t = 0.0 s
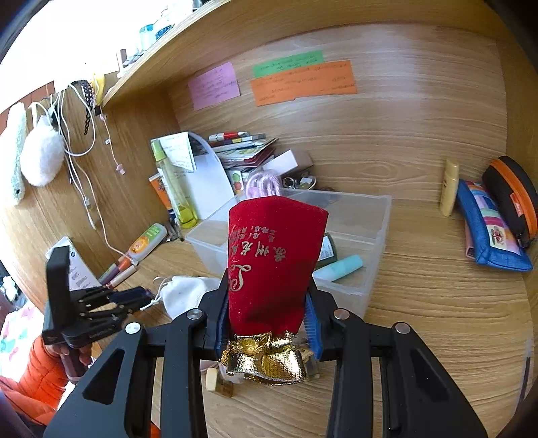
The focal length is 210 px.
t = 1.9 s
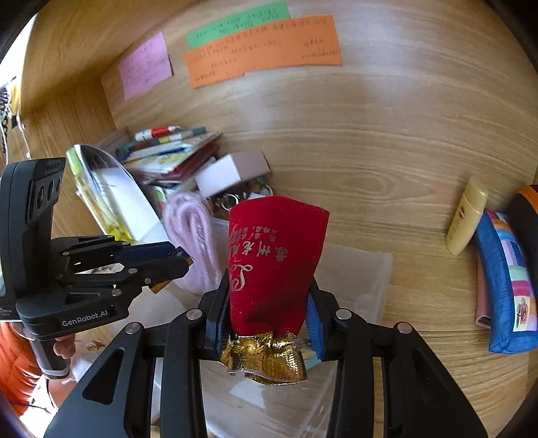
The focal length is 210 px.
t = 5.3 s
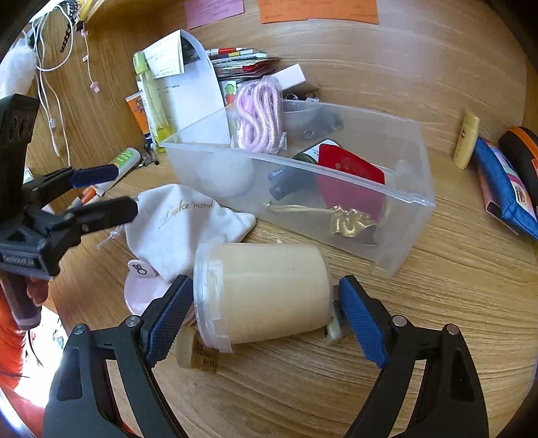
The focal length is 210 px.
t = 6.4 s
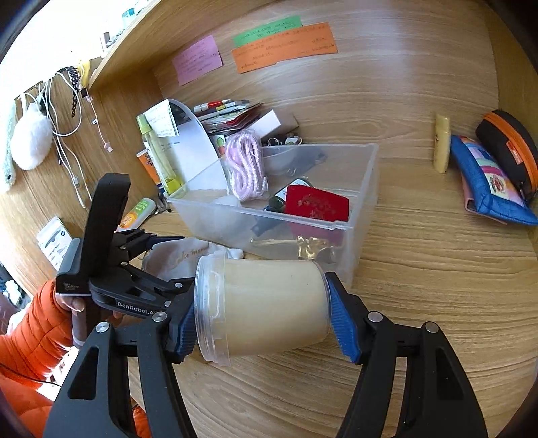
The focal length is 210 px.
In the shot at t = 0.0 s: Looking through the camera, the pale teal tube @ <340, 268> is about 9.6 in away.
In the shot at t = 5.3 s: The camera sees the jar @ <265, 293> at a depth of 3.6 in.
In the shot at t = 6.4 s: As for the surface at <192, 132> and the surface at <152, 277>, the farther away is the surface at <192, 132>.
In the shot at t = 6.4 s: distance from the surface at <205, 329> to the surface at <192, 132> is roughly 14.4 in
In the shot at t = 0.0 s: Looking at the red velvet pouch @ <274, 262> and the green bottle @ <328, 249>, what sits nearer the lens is the red velvet pouch.
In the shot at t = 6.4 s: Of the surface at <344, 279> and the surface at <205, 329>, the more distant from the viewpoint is the surface at <344, 279>.
